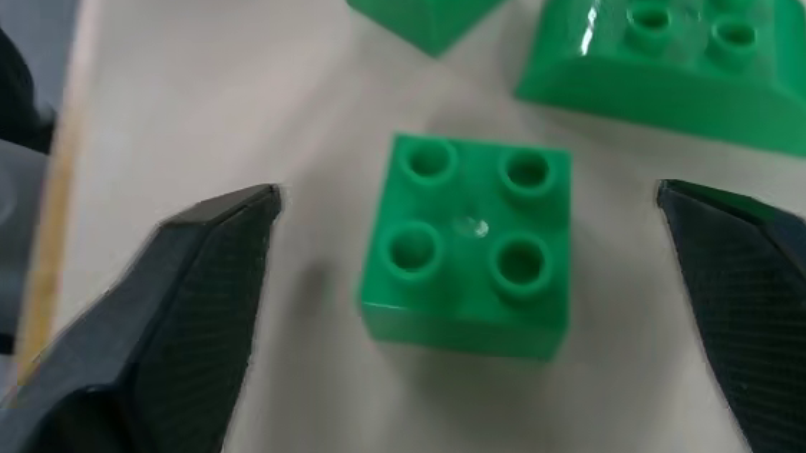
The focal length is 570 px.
[INFO] the green block near 468,264 distance from viewpoint: 88 mm
[INFO] the green block near 468,264 width (real): 31 mm
